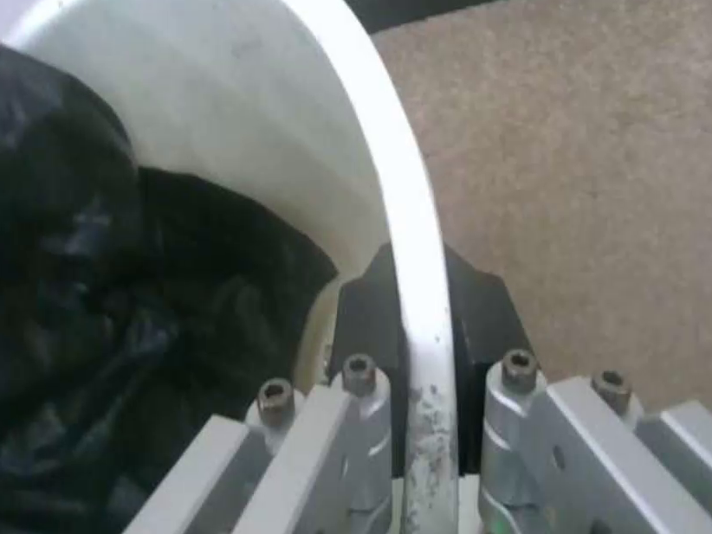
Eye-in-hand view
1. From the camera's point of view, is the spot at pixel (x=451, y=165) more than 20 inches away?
no
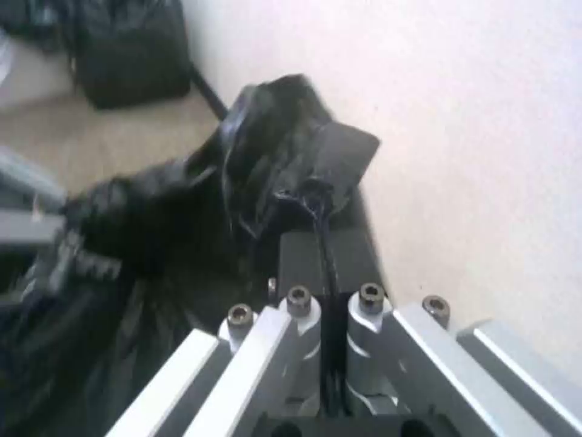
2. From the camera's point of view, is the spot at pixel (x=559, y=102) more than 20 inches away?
no
